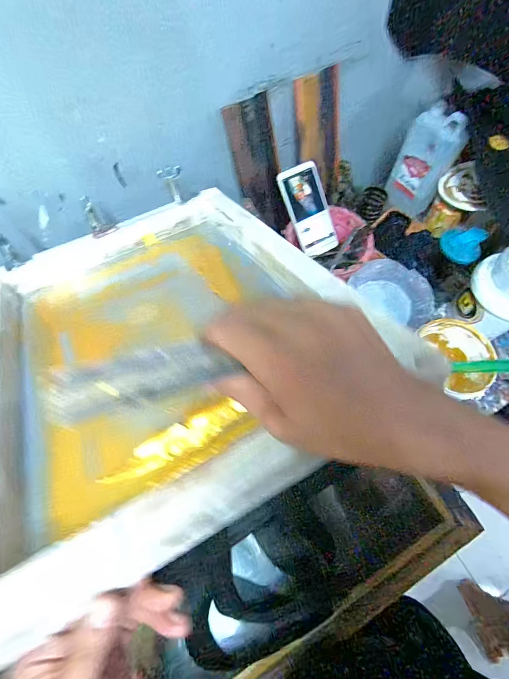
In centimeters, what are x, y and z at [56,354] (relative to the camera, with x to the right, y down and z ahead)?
(-22.4, 1.7, 39.2)

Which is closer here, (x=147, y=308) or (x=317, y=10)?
(x=147, y=308)

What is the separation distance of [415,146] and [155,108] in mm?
512

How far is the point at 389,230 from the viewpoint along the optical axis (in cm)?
79.2

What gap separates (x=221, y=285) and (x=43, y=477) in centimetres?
26.6

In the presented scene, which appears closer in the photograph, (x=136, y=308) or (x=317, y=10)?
(x=136, y=308)

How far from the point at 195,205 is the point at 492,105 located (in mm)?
648

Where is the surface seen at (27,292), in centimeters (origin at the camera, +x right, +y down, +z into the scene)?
(-31.4, -6.5, 48.1)

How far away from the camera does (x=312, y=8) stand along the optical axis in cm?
55.6

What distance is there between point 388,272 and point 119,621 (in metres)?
0.658

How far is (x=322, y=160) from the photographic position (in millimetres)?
687

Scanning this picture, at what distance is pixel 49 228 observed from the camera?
1.979ft

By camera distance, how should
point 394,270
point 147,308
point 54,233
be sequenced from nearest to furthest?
point 147,308, point 54,233, point 394,270

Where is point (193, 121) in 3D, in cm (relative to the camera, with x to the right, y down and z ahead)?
(-10.8, -38.8, 61.9)

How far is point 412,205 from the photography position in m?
0.773

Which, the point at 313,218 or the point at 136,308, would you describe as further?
the point at 313,218

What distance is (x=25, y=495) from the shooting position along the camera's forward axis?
0.904 ft

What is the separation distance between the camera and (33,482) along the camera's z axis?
28.5 cm

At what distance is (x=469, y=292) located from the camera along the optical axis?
0.624 metres

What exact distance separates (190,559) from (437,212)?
781 mm

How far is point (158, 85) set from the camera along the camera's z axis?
1.846 feet

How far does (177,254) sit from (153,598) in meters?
0.415

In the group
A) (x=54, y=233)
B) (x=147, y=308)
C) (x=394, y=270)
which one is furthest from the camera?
(x=394, y=270)
